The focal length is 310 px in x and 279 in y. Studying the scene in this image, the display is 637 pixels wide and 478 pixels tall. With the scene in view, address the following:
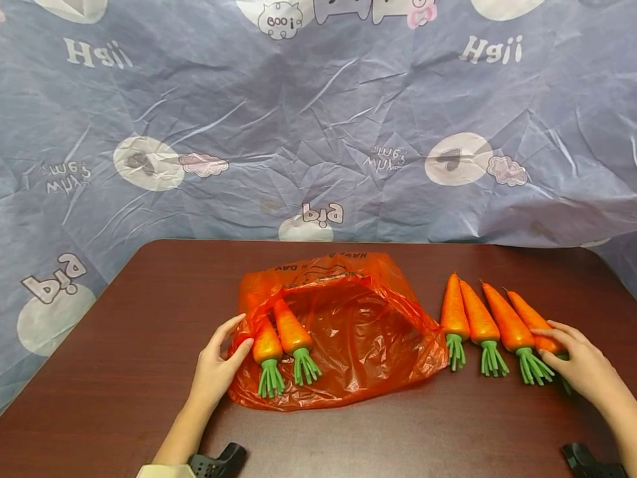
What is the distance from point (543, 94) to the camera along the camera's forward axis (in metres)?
0.49

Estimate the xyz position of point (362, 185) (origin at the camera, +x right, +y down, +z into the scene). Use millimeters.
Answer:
(95, -127, 671)

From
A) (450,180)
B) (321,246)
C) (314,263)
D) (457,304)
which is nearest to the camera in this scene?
(457,304)

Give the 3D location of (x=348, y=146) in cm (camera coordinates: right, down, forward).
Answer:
(5.9, -20.2, 61.4)

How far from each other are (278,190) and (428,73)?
377 mm

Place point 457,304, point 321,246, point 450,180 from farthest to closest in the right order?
point 321,246, point 450,180, point 457,304

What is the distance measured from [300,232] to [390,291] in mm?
368

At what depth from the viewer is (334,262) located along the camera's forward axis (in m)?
0.57

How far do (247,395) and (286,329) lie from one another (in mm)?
112

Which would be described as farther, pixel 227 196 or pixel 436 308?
pixel 227 196

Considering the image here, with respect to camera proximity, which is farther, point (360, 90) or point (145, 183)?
point (145, 183)

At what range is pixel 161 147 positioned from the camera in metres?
0.63

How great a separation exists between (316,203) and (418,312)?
0.37 m

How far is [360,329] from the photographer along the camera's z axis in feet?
1.74

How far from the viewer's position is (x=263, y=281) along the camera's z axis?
0.55 meters

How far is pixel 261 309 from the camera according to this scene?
47.2 cm

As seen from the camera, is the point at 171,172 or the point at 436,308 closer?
the point at 436,308

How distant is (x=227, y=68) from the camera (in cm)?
48.8

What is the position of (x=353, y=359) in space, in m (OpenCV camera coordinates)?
(0.054, 0.208, 0.485)

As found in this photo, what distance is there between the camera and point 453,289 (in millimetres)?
546

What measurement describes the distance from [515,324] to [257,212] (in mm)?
571

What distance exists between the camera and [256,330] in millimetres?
476

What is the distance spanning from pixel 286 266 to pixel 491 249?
470mm
